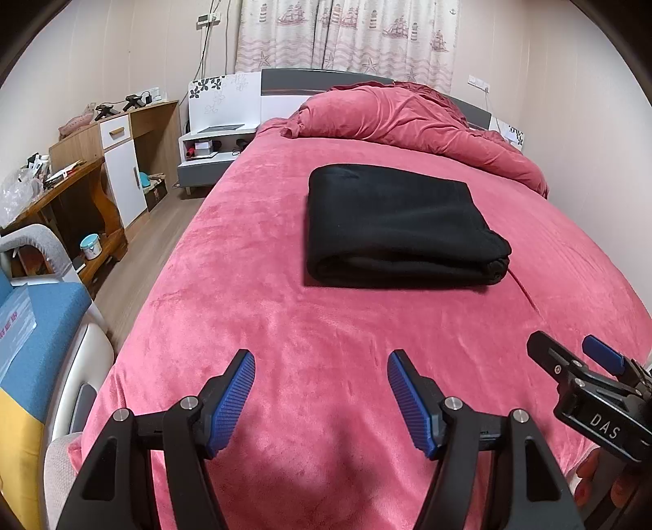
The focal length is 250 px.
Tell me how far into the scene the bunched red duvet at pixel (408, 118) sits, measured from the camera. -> 96.3 cm
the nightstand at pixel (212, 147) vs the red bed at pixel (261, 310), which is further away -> the nightstand
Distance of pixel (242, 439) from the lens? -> 16.9 cm
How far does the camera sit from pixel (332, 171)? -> 36.6 cm
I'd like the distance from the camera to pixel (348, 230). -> 26.5 cm
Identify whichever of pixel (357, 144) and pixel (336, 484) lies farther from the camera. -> pixel (357, 144)
